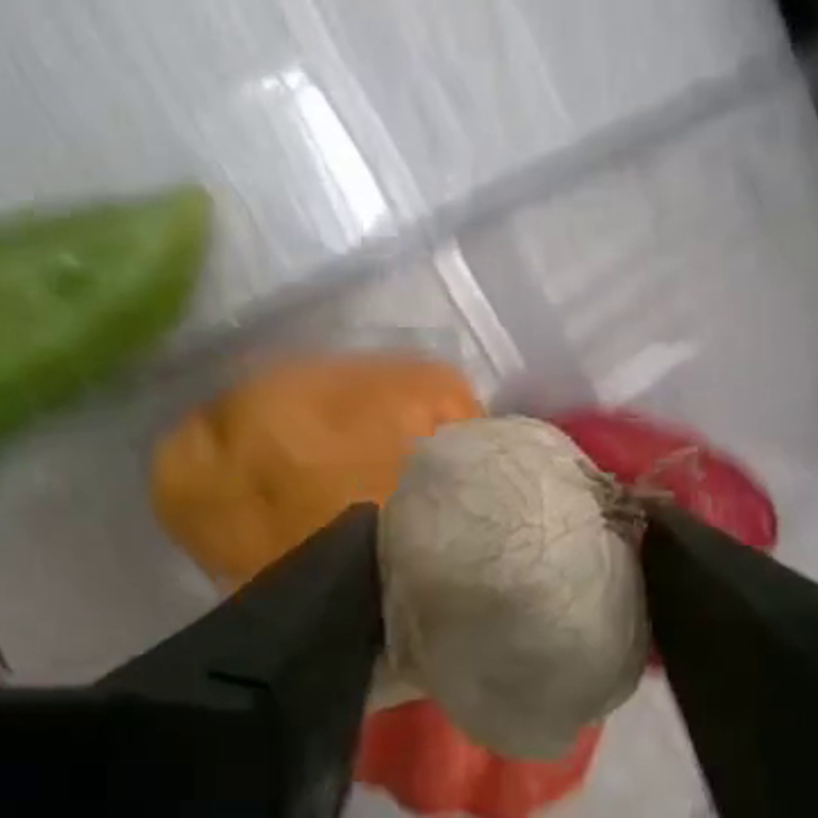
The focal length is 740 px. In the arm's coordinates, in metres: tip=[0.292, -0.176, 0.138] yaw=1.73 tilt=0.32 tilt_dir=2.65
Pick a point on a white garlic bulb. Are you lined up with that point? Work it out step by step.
White garlic bulb: at (507, 578)
Going straight down, the gripper lands at: (510, 541)
Gap right in the picture ≈ -0.006 m
Gap up in the picture ≈ 0.000 m
Picture right, in the arm's axes = (cos(yaw), sin(yaw)) = (cos(1.73), sin(1.73)) = (-0.159, 0.987)
Picture up, in the arm's axes = (-sin(yaw), cos(yaw)) = (-0.987, -0.159)
Move = gap right × picture right + gap up × picture up = -0.006 × (-0.159, 0.987) + 0.000 × (-0.987, -0.159) = (0.001, -0.006) m
Target = tip + move = (0.292, -0.176) + (0.001, -0.006) = (0.293, -0.182) m
Length of the move = √(0.001² + (-0.006)²) = 0.006 m
Lined up (within 0.02 m)? 0.006 < 0.02, so yes
